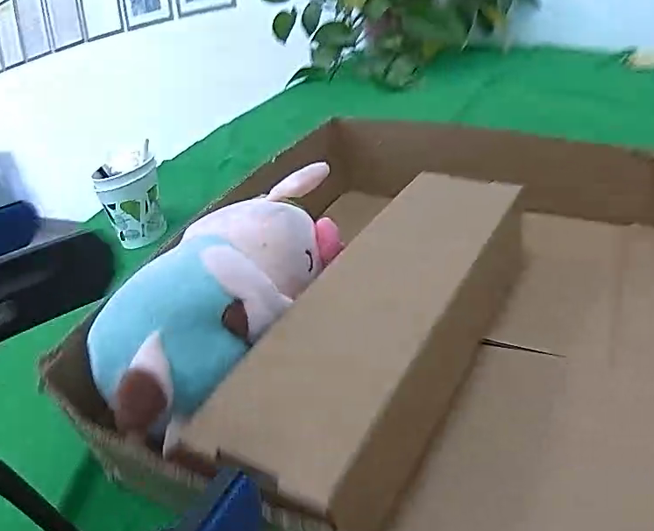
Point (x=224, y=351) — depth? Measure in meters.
About 0.272 m.

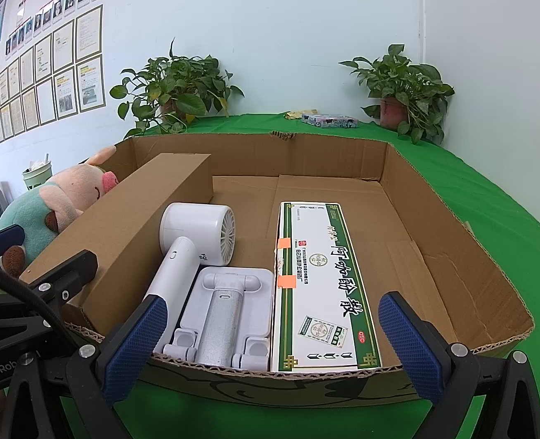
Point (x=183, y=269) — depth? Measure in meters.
About 0.189 m.

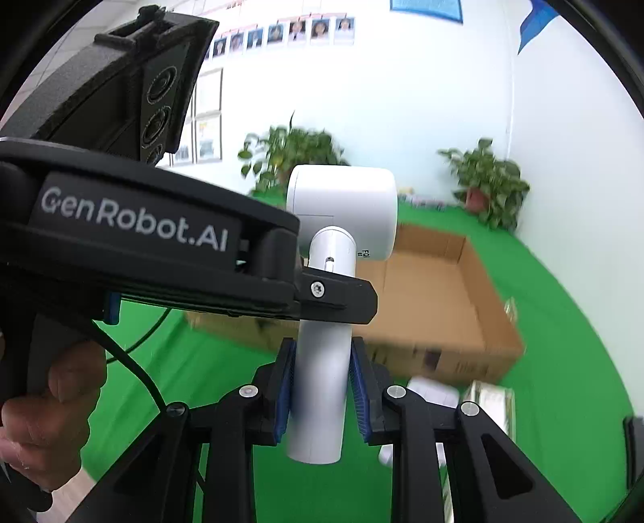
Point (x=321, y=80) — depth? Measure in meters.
About 1.101 m.

